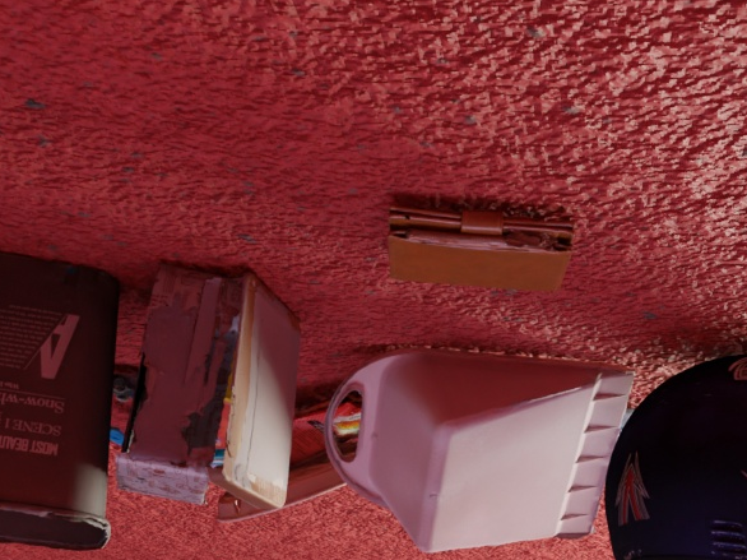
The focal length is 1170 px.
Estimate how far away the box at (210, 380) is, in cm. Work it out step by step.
Edge pixels: (199, 270), (199, 504)
Real size: about 19.7 cm
Size in the image = 504 - 270 = 234 px
Distance = focal length * real size / size in the image = 1170 * 19.7 / 234 = 98.5 cm
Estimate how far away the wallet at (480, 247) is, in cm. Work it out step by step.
Edge pixels: (387, 242), (571, 255)
Real size: about 13.4 cm
Size in the image = sqrt((571 - 387)^2 + (255 - 242)^2) = 184 px
Distance = focal length * real size / size in the image = 1170 * 13.4 / 184 = 85.2 cm
